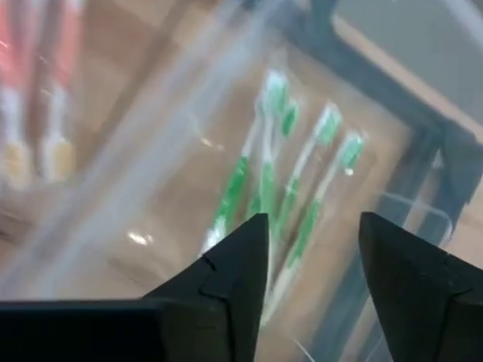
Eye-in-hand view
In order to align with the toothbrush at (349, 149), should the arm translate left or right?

Right

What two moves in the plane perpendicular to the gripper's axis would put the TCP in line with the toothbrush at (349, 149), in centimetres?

4.2 cm to the right and 3.1 cm down

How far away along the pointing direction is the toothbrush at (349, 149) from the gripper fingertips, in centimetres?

19.3 cm

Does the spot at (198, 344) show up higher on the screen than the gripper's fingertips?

No

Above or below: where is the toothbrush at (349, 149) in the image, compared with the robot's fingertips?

Above

